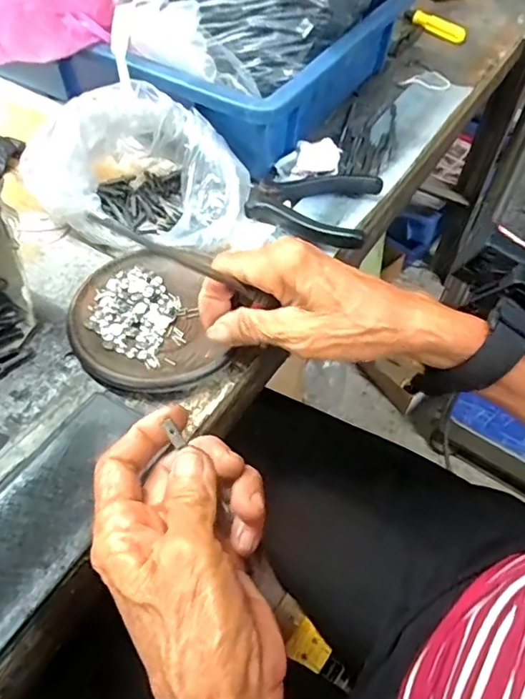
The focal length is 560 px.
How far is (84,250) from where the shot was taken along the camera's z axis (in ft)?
1.33

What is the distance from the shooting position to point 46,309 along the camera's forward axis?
37.0 cm

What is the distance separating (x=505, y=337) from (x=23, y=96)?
488 millimetres

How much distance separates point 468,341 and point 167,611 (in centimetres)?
19.0

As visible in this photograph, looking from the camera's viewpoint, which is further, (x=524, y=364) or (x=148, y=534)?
(x=524, y=364)

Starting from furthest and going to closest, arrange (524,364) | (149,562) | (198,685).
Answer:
(524,364)
(149,562)
(198,685)

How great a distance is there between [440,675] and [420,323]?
0.572 feet

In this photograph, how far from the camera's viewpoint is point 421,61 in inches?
23.41

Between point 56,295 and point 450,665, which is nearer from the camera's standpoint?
point 450,665

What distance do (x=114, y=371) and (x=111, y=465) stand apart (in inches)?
3.76

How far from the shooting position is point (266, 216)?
0.42m

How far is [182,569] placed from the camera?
0.637 feet

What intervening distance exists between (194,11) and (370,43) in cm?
18.6

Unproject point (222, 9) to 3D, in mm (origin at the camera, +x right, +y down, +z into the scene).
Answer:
(-32, -270, 442)

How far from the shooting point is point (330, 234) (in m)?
0.39

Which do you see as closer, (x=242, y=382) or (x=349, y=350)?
(x=349, y=350)

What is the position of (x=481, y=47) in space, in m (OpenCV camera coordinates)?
(0.246, -0.340, 0.625)

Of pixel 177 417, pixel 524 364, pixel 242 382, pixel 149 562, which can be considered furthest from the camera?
pixel 242 382

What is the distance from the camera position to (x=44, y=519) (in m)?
0.27

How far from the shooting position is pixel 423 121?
0.51 metres

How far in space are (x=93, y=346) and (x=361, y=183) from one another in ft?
0.78

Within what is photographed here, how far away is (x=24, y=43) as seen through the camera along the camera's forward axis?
1.352 ft

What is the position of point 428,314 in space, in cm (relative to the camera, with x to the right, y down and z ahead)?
(8.5, -1.8, 28.3)
